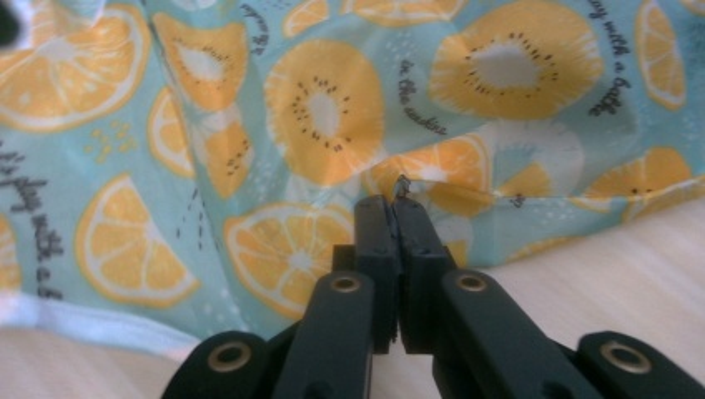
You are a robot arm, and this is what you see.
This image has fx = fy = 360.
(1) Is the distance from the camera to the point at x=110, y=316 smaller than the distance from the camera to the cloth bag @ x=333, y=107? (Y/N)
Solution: Y
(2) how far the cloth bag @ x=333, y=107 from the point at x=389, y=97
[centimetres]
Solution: 2.1 centimetres
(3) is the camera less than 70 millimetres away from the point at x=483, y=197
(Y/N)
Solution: N
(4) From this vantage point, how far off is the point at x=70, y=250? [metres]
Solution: 0.099 metres
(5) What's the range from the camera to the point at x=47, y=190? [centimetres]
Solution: 10.8 centimetres
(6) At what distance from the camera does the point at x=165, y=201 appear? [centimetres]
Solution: 10.7 centimetres
